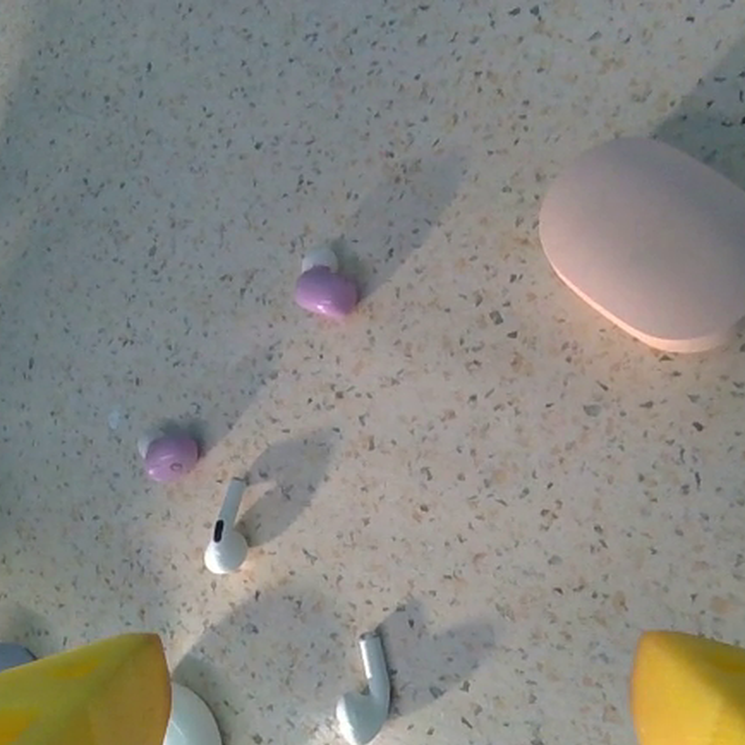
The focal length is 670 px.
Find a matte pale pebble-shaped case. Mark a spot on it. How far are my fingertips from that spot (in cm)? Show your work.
Where the fingertips would meet: at (398, 668), depth ~ 9.3 cm
Matte pale pebble-shaped case: at (658, 241), depth ~ 15.9 cm
Forward = object depth - fingertip depth = 15.9 - 9.3 = 6.6 cm
Right of the fingertips ~ 6.3 cm
Down from the fingertips ~ -7.7 cm
Distance = sqrt(forward**2 + right**2 + down**2) = sqrt(6.6**2 + 6.3**2 + (-7.7)**2) = 11.9 cm
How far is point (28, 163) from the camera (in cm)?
32.4
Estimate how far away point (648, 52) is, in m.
0.19
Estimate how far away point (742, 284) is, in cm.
15.1
